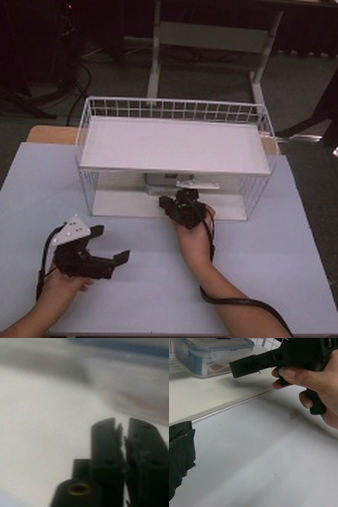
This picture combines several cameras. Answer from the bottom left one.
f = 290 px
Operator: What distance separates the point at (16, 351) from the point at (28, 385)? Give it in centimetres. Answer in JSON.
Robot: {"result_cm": 4.2}
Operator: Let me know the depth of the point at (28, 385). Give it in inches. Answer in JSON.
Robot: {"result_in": 7.5}
